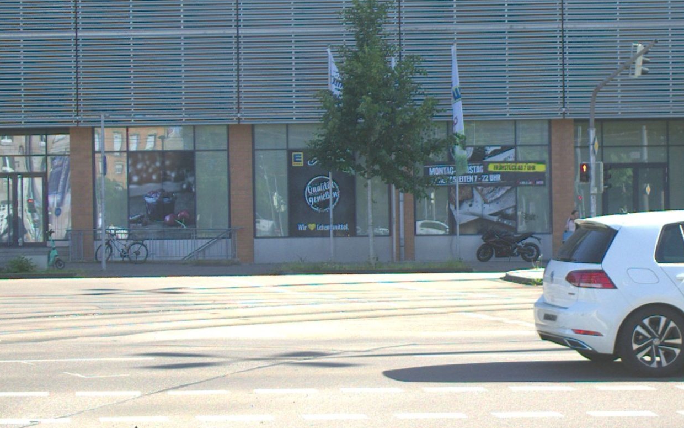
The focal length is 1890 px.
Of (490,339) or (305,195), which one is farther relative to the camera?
(305,195)

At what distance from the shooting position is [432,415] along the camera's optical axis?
13.6 metres

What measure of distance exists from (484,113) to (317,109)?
5521mm

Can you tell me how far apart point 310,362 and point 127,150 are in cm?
4640

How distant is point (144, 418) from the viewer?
13360 mm

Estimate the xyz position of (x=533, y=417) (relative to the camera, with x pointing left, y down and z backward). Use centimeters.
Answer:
(-137, 144, -1349)

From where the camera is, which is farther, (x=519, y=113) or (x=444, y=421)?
(x=519, y=113)

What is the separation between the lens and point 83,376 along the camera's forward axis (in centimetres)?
1631

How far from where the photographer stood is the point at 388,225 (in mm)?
63024

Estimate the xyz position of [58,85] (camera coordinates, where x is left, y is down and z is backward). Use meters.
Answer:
(9.43, -4.22, -62.78)

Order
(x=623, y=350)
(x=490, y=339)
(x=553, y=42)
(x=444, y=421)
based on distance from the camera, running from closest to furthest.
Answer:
(x=444, y=421)
(x=623, y=350)
(x=490, y=339)
(x=553, y=42)

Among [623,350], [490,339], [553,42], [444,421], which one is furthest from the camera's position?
[553,42]

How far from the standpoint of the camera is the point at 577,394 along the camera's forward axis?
1503 centimetres

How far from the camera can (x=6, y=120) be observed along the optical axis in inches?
2480

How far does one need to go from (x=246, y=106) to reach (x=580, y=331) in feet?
155

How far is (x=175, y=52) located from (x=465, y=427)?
5071 centimetres

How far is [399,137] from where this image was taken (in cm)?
5501

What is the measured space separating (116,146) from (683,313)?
48.6m

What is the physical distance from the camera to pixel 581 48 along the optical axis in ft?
205

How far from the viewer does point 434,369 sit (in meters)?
17.0

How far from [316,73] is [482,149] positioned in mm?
6210

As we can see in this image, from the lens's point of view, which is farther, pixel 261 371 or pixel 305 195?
pixel 305 195

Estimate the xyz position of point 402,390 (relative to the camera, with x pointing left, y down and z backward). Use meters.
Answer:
(-0.48, 1.40, -15.13)
